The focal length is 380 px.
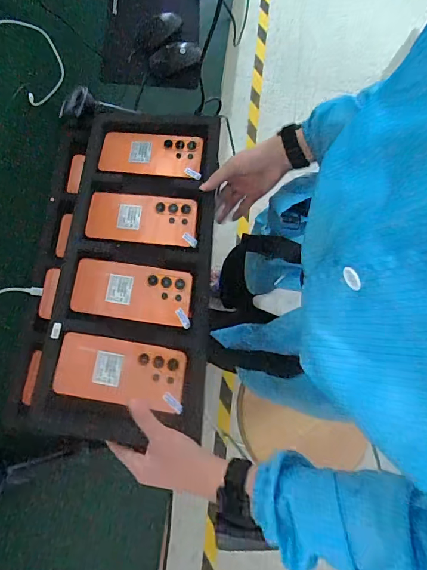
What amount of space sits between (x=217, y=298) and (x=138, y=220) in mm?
168

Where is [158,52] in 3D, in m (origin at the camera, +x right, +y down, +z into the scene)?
(-0.106, -0.454, 0.658)

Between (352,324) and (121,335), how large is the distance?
311mm

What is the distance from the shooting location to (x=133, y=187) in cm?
57.6

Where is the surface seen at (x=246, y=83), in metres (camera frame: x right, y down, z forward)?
(0.138, -0.824, 1.444)

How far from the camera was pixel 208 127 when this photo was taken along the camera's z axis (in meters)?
0.599

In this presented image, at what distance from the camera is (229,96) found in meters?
1.439

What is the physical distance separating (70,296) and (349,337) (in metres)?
0.362

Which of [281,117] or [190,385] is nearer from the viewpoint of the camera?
[190,385]

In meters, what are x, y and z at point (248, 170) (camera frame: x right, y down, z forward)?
(0.052, -0.174, 0.557)

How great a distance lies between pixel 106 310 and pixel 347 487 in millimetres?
334

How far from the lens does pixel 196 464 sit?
499mm

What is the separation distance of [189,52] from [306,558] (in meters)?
0.763

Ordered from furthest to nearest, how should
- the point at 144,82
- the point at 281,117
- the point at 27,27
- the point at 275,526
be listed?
the point at 281,117, the point at 144,82, the point at 27,27, the point at 275,526

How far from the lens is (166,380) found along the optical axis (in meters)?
0.536

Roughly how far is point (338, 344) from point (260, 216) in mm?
398

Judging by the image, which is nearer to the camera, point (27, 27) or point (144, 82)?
point (27, 27)

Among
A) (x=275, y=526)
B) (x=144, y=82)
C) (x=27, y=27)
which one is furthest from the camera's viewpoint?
(x=144, y=82)

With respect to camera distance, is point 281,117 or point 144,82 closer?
point 144,82

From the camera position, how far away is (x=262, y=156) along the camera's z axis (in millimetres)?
540

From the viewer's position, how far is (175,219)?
1.869ft

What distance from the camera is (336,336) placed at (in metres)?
0.364

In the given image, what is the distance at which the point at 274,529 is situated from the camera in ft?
1.442
